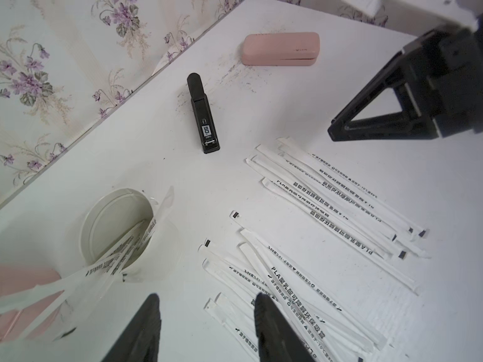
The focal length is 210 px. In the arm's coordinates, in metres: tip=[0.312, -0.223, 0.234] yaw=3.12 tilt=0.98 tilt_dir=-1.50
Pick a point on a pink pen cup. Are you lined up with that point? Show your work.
Pink pen cup: at (12, 282)
Spot straight below the gripper: (235, 309)
Gap right in the picture ≈ -0.274 m
Gap up in the picture ≈ 0.028 m
Picture right, in the arm's axes = (cos(yaw), sin(yaw)) = (cos(3.12), sin(3.12)) = (-1.000, 0.022)
Picture up, in the arm's axes = (-sin(yaw), cos(yaw)) = (-0.022, -1.000)
Move = gap right · picture right + gap up · picture up = -0.274 · (-1.000, 0.022) + 0.028 · (-0.022, -1.000) = (0.273, -0.034) m
Target = tip + move = (0.312, -0.223) + (0.273, -0.034) = (0.585, -0.257) m
Distance to move = √(0.273² + (-0.034)²) = 0.275 m
Lined up (within 0.02 m)? 0.275 ≥ 0.02, so no
